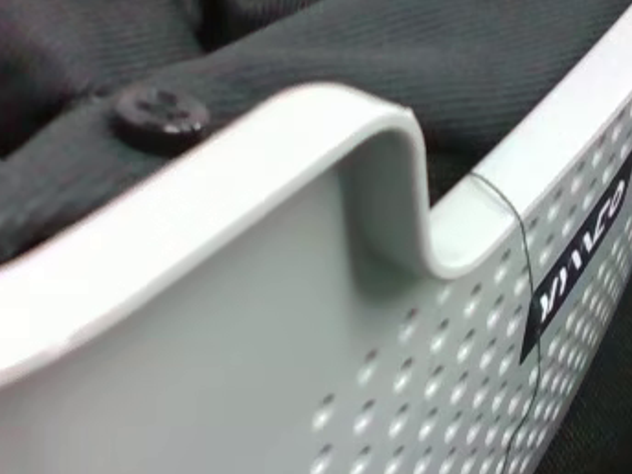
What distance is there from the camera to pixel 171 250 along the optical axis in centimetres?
9.1

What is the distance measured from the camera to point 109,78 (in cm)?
17.1

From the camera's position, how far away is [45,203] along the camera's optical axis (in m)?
0.11

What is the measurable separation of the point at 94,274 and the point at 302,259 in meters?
0.04

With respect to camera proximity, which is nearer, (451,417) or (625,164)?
(451,417)

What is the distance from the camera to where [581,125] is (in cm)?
17.3

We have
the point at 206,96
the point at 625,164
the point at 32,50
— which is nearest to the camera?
the point at 206,96

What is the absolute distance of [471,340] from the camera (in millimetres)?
192

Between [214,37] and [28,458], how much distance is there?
15.0 cm

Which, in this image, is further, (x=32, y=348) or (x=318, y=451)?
(x=318, y=451)

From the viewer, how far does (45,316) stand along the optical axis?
8.4 cm

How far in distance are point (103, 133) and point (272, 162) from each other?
0.03 metres

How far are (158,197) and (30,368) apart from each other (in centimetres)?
2.0

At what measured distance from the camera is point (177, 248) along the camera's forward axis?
91 mm

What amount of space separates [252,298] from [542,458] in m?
0.23

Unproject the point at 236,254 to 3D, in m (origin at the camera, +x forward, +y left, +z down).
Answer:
(0.109, 0.008, 0.002)

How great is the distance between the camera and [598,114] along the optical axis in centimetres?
17.6

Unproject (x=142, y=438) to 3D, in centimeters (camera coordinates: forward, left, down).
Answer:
(11.0, 1.7, 2.0)

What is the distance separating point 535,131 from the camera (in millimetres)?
170

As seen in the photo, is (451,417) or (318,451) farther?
(451,417)

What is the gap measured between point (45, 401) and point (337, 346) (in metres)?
0.05

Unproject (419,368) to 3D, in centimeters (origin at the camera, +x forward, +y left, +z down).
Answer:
(17.4, -1.6, 2.1)

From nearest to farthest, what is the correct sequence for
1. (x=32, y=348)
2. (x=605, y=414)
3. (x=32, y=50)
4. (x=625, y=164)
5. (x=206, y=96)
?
(x=32, y=348) → (x=206, y=96) → (x=32, y=50) → (x=625, y=164) → (x=605, y=414)
